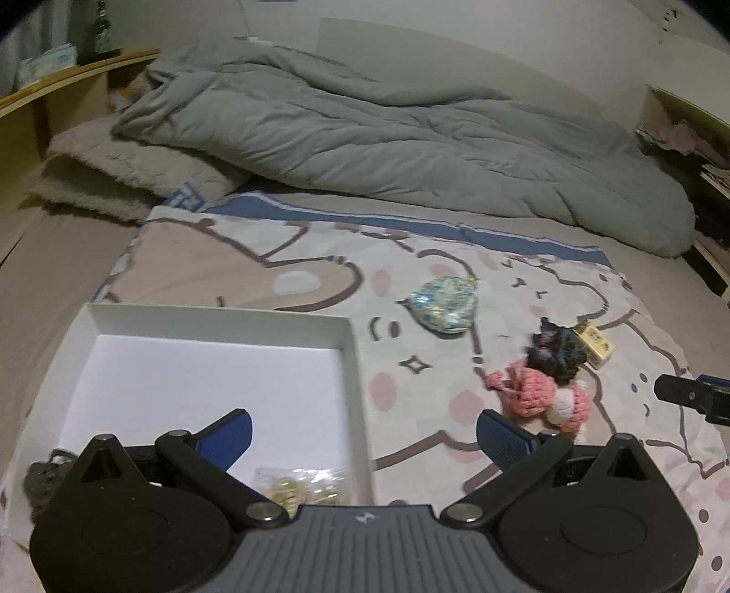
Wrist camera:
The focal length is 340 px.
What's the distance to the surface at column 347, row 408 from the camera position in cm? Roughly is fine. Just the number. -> 33
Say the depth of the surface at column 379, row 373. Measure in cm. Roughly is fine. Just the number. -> 36
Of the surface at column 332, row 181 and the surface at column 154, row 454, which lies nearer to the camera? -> surface at column 154, row 454
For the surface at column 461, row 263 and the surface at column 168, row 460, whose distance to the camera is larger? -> surface at column 461, row 263
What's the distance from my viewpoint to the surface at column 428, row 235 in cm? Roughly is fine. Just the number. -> 55
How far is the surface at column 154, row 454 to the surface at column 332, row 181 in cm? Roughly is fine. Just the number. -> 63
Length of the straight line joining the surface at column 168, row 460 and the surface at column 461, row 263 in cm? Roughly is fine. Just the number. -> 50
